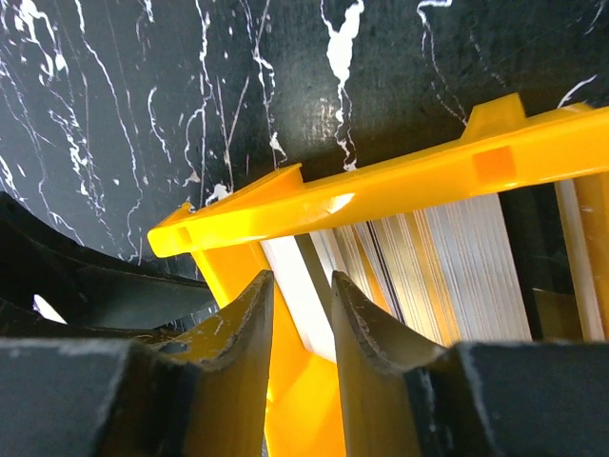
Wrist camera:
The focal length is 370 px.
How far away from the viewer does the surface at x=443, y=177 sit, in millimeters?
The depth is 75 millimeters.
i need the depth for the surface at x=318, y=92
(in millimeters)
It's roughly 160 millimeters from the lens.
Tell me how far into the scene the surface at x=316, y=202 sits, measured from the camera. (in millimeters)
That's 89 millimeters.
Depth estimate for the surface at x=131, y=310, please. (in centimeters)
It's roughly 20.6 centimeters from the lens.
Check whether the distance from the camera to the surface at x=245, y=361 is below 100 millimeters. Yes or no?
Yes.
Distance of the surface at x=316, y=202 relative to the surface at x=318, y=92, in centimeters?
It comes to 8.9 centimeters.
